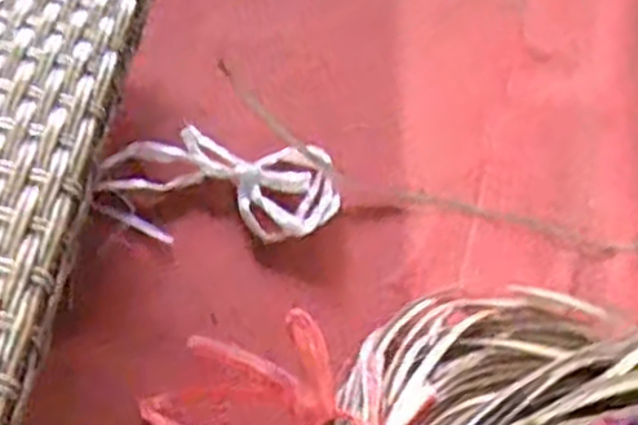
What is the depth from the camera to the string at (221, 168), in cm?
89.6
